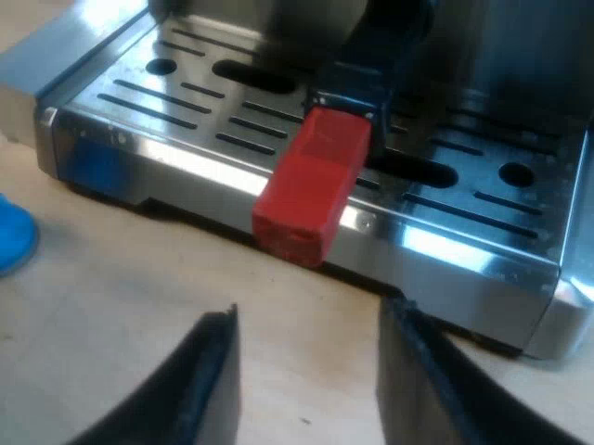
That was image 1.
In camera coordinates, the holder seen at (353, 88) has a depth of 19.2 centimeters.
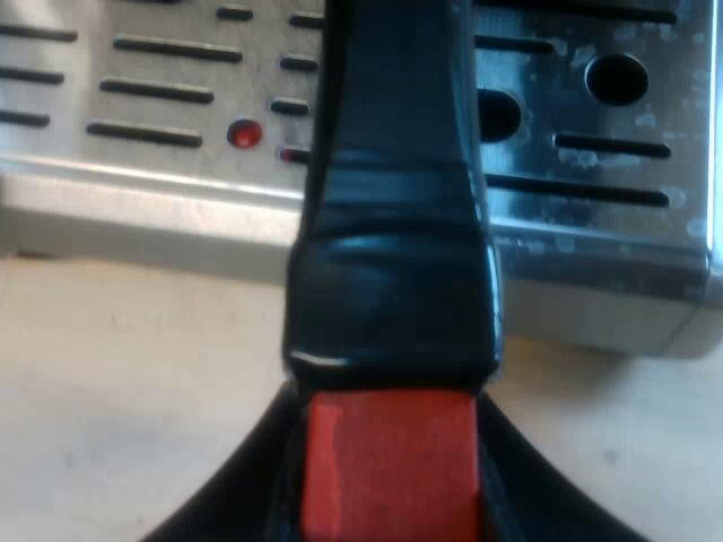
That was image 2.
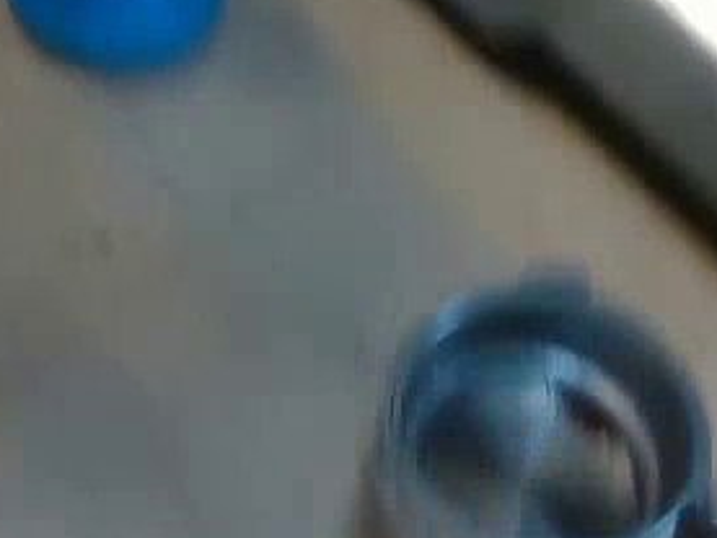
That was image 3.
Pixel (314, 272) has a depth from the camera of 34.2 centimeters.
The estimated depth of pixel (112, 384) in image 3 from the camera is 32.2 centimeters.
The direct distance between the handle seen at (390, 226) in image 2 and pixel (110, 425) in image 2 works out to 19.2 centimeters.
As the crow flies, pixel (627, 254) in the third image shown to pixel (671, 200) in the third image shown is 1.8 centimeters.
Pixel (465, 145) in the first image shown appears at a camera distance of 32.2 centimeters.
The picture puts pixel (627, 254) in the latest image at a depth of 35.5 centimeters.
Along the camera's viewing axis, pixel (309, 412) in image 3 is 32.6 centimeters out.
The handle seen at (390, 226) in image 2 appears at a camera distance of 9.3 centimeters.
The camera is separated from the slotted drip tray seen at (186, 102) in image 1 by 35.0 centimeters.
